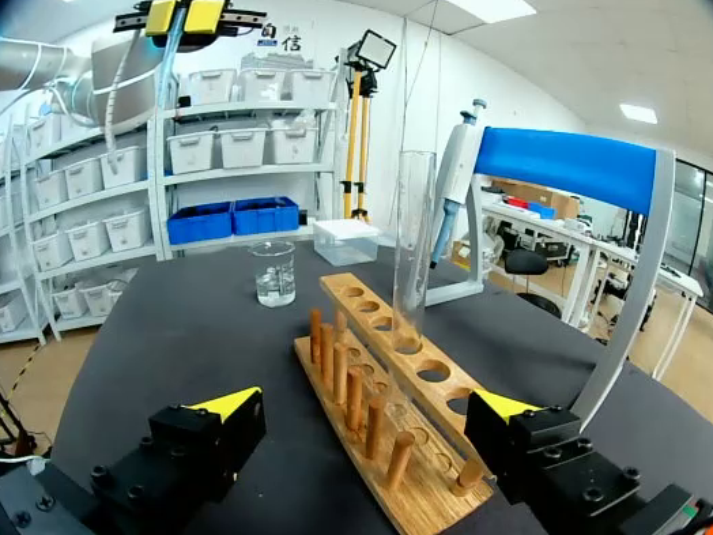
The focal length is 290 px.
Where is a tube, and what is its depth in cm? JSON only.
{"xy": [418, 164], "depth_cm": 14.0}
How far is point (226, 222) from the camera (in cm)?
152.1
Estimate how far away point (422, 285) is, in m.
0.168
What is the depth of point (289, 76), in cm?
139.7
